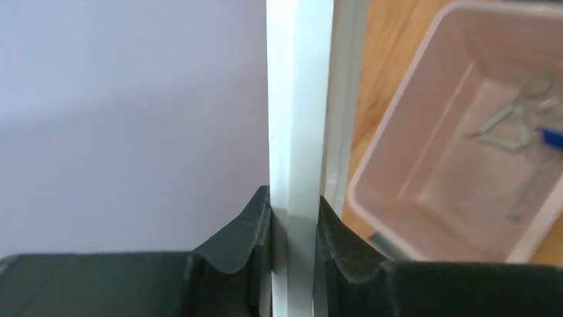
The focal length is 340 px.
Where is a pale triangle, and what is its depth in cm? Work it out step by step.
Pixel: (505, 127)
Endpoints: (494, 114), (520, 148)
Apparent size = √((520 - 494)² + (148 - 114)²) = 43 px
Actual size ≈ 5.7 cm
Depth = focal length × actual size / apparent size = 340 × 5.7 / 43 = 45.1 cm
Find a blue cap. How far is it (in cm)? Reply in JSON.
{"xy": [559, 138], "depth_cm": 39.5}
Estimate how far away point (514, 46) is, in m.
0.399
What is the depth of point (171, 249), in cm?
71.7
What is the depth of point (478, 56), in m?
0.455
